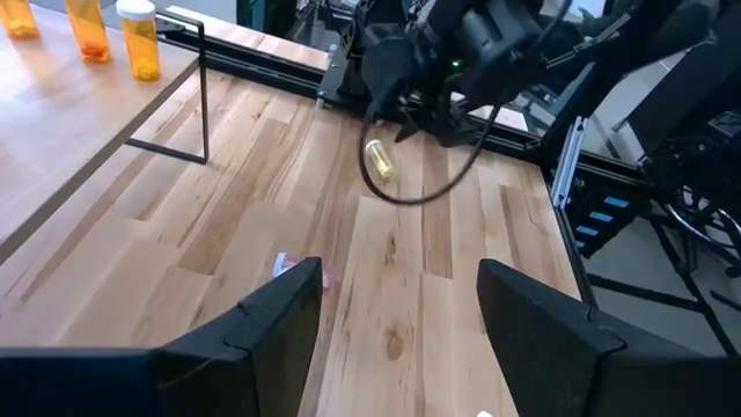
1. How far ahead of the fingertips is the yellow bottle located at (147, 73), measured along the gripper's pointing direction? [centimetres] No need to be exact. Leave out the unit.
25
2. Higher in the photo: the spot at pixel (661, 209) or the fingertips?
The spot at pixel (661, 209).
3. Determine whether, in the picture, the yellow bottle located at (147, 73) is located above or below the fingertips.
Above.
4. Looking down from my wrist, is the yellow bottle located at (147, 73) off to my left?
Yes.
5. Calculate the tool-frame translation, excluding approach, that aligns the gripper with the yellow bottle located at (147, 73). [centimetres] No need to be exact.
left 21, then up 6
